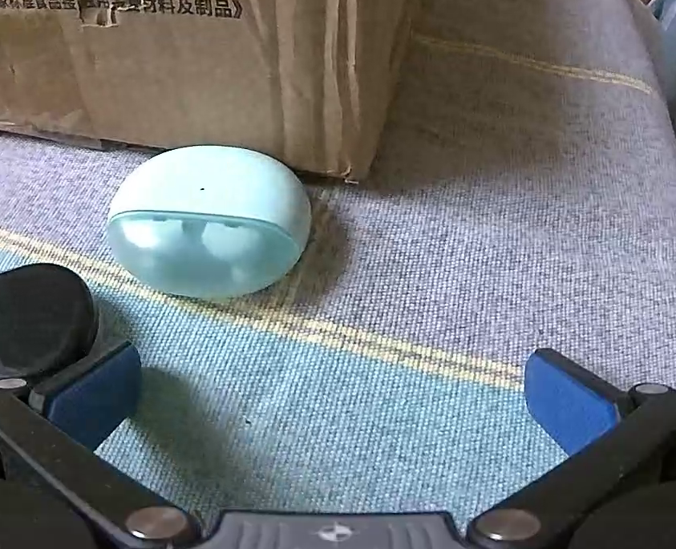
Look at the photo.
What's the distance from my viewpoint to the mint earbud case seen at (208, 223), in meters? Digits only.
0.158

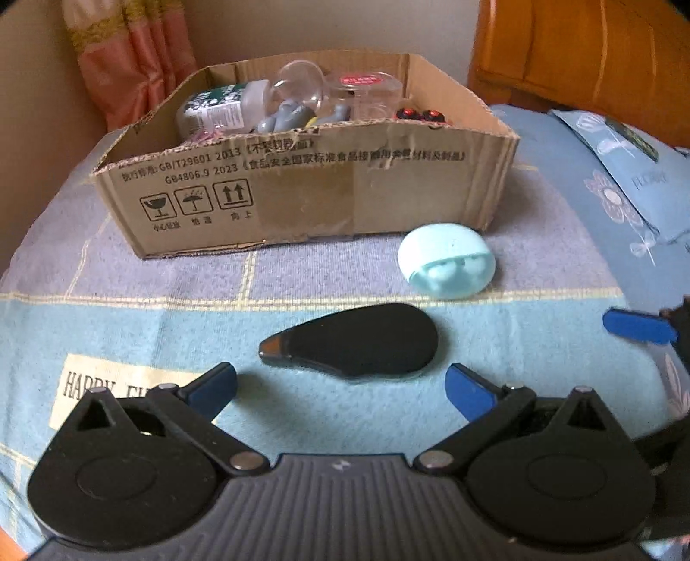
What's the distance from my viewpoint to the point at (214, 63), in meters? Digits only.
0.682

